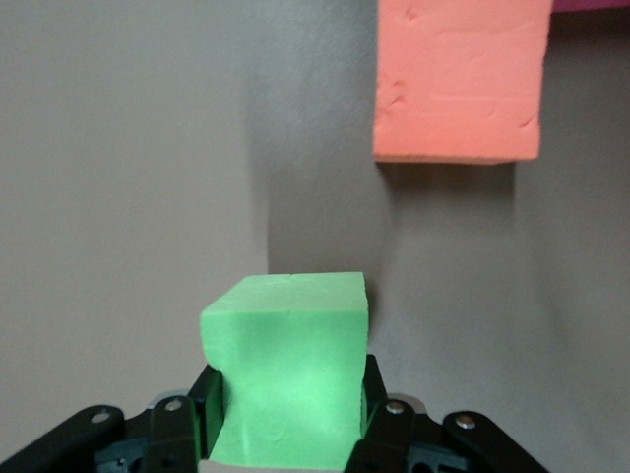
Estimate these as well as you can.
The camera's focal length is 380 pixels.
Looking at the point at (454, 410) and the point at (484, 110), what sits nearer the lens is the point at (484, 110).
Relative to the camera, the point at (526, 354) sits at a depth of 20.4 cm.
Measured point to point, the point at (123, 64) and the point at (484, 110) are 19.2 cm apart.
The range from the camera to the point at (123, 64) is 21.2 cm.
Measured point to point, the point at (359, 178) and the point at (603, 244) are 12.7 cm apart.
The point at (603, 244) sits 18.9 cm from the camera.
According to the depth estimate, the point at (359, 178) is 20.2 cm from the camera.
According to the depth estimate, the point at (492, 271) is 19.9 cm from the camera.
